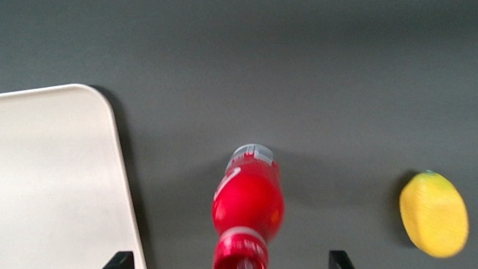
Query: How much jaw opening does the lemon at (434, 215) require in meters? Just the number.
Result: 0.057
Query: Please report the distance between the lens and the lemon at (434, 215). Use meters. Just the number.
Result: 0.291
